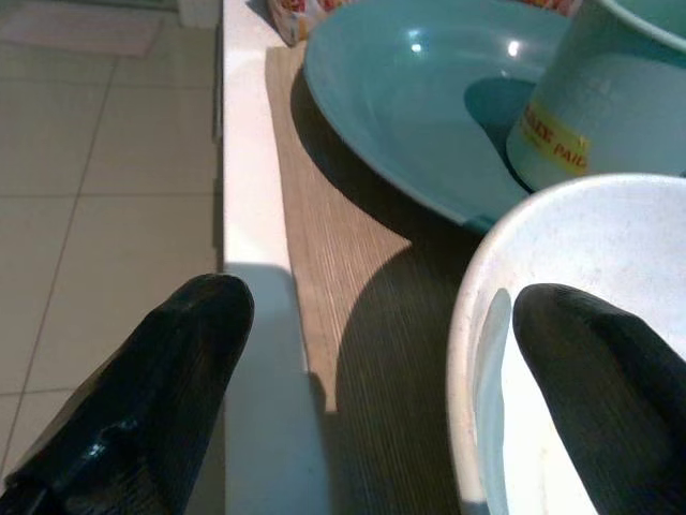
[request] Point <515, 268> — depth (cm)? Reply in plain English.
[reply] Point <515, 268> has a depth from the camera of 11.7 cm.
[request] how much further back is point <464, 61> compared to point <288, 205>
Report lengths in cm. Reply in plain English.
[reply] The front-to-back separation from point <288, 205> back to point <464, 61> is 7.5 cm.
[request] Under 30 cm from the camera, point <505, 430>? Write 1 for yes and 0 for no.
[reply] 1
